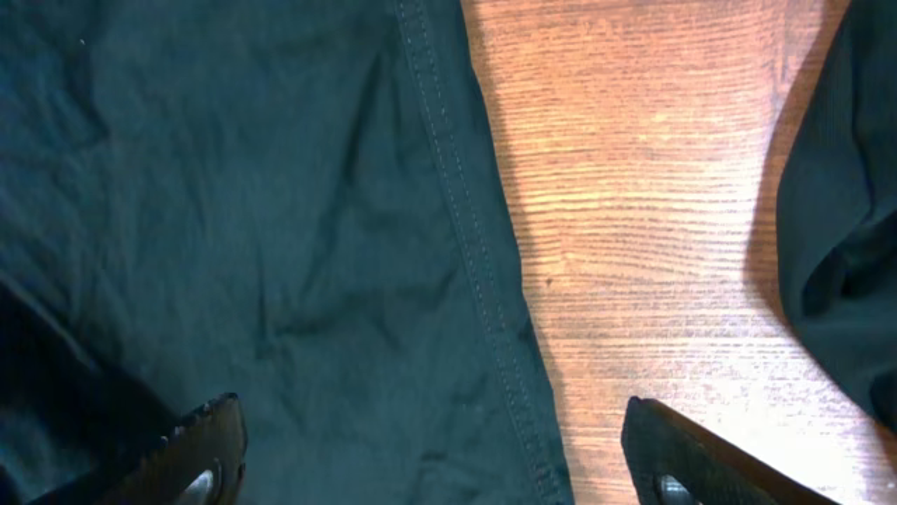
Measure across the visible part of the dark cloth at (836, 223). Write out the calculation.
Real span ≈ 12.7 cm
Edges: (836, 37), (836, 380)
Span in pixels = 380 - 37 = 343 px
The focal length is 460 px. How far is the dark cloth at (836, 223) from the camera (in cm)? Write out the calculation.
Depth = focal length * real span / span in pixels = 460 * 12.7 / 343 = 17.0 cm
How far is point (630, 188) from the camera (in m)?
0.177
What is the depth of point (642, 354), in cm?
18.9
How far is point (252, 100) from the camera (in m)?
0.188
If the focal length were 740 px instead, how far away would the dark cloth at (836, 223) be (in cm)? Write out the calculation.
Depth = focal length * real span / span in pixels = 740 * 12.7 / 343 = 27.4 cm
